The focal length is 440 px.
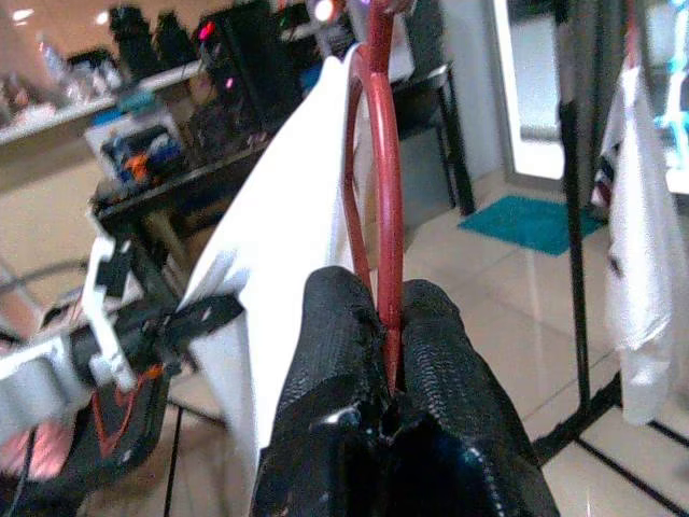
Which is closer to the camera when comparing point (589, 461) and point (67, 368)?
point (67, 368)

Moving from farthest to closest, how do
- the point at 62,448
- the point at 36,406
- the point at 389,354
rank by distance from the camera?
the point at 62,448 → the point at 36,406 → the point at 389,354

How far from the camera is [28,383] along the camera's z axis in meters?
0.357

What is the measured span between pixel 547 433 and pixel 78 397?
2.992 feet

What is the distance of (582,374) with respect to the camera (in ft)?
2.930

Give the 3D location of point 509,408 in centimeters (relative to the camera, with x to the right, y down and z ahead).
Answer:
(2.6, 2.5, 6.9)

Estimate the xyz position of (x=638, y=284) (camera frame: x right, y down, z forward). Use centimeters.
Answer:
(39.1, 4.3, 58.0)

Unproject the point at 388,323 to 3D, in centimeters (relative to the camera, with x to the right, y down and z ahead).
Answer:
(0.8, 1.3, 7.8)

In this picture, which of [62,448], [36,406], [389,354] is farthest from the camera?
[62,448]

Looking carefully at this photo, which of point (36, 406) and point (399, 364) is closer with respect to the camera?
point (399, 364)

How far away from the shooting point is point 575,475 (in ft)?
2.868

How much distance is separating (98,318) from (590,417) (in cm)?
99.4

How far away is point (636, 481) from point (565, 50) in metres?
0.807

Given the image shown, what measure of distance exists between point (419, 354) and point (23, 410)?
417mm

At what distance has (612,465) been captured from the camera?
0.875 m

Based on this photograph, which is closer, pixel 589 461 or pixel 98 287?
pixel 98 287

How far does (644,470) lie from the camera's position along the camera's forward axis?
0.856 metres

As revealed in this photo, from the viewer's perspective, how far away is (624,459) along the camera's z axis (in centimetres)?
87.9

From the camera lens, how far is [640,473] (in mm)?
853

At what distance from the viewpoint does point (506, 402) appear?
68 millimetres

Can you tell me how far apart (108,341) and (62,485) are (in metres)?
0.649

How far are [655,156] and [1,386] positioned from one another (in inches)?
28.62

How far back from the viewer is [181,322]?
0.387 m
